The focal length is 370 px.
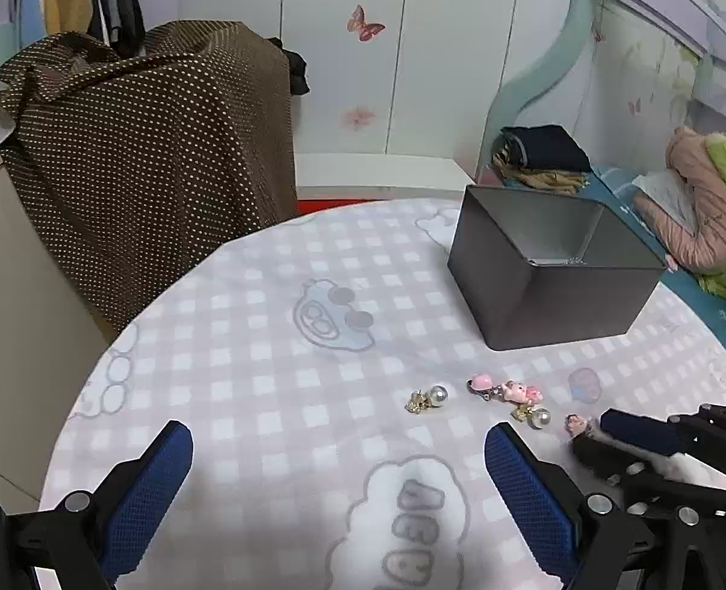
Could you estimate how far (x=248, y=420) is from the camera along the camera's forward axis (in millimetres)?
175

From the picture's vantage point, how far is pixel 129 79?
41.9 cm

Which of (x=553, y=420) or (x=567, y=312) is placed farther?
(x=567, y=312)

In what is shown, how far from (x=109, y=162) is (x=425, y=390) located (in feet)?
2.053

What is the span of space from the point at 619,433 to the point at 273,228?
0.973 feet

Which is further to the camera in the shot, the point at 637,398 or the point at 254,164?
the point at 254,164

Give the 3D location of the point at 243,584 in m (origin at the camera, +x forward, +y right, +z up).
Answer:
(0.113, -0.048, -0.120)

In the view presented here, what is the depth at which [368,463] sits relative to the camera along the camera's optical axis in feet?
0.539

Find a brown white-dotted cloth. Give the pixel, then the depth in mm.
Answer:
[158,145], 487 mm

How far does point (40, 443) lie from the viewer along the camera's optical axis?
1.624 feet

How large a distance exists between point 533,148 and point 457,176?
29.2 centimetres

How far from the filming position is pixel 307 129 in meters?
1.235

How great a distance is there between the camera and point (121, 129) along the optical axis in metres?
0.464

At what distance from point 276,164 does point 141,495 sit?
827mm

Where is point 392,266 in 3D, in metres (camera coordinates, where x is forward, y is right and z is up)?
(0.280, 0.022, 0.022)

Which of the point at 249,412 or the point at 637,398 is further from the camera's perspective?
the point at 637,398

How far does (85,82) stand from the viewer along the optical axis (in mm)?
402

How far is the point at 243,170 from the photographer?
54.6cm
